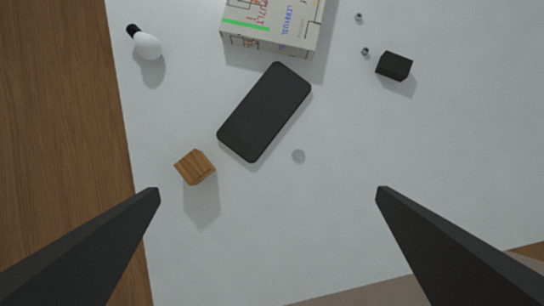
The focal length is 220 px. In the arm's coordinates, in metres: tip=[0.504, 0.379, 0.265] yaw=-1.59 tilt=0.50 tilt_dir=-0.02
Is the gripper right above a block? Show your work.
Block: at (393, 66)
Spot straight below the gripper: (269, 183)
Error right in the image ≈ 0.172 m
Error up in the image ≈ 0.158 m
Image right, in the arm's axes = (cos(yaw), sin(yaw)) = (cos(-1.59), sin(-1.59)) = (-0.019, -1.000)
Image up, in the arm's axes = (-sin(yaw), cos(yaw)) = (1.000, -0.019)
Move = error right × image right + error up × image up = 0.172 × (-0.019, -1.000) + 0.158 × (1.000, -0.019) = (0.155, -0.175) m
Goal = tip + move = (0.504, 0.379) + (0.155, -0.175) = (0.659, 0.204) m
Distance to move = √(0.155² + (-0.175)²) = 0.234 m
Lined up (within 0.02 m)? 0.234 ≥ 0.02, so no
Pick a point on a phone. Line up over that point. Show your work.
Phone: at (263, 111)
Spot straight below the gripper: (269, 183)
Error right in the image ≈ -0.007 m
Error up in the image ≈ 0.098 m
Image right, in the arm's axes = (cos(yaw), sin(yaw)) = (cos(-1.59), sin(-1.59)) = (-0.019, -1.000)
Image up, in the arm's axes = (-sin(yaw), cos(yaw)) = (1.000, -0.019)
Move = error right × image right + error up × image up = -0.007 × (-0.019, -1.000) + 0.098 × (1.000, -0.019) = (0.098, 0.005) m
Goal = tip + move = (0.504, 0.379) + (0.098, 0.005) = (0.602, 0.384) m
Distance to move = √(0.098² + 0.005²) = 0.098 m
Lined up already (within 0.02 m)? 0.098 ≥ 0.02, so no
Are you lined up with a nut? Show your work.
Nut: at (366, 49)
Spot straight below the gripper: (269, 183)
Error right in the image ≈ 0.142 m
Error up in the image ≈ 0.191 m
Image right, in the arm's axes = (cos(yaw), sin(yaw)) = (cos(-1.59), sin(-1.59)) = (-0.019, -1.000)
Image up, in the arm's axes = (-sin(yaw), cos(yaw)) = (1.000, -0.019)
Move = error right × image right + error up × image up = 0.142 × (-0.019, -1.000) + 0.191 × (1.000, -0.019) = (0.188, -0.146) m
Goal = tip + move = (0.504, 0.379) + (0.188, -0.146) = (0.692, 0.233) m
Distance to move = √(0.188² + (-0.146)²) = 0.238 m
Lined up (within 0.02 m)? 0.238 ≥ 0.02, so no
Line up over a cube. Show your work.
Cube: at (195, 167)
Spot straight below the gripper: (269, 183)
Error right in the image ≈ -0.091 m
Error up in the image ≈ 0.021 m
Image right, in the arm's axes = (cos(yaw), sin(yaw)) = (cos(-1.59), sin(-1.59)) = (-0.019, -1.000)
Image up, in the arm's axes = (-sin(yaw), cos(yaw)) = (1.000, -0.019)
Move = error right × image right + error up × image up = -0.091 × (-0.019, -1.000) + 0.021 × (1.000, -0.019) = (0.023, 0.091) m
Goal = tip + move = (0.504, 0.379) + (0.023, 0.091) = (0.527, 0.470) m
Distance to move = √(0.023² + 0.091²) = 0.094 m
Lined up already (within 0.02 m)? 0.094 ≥ 0.02, so no
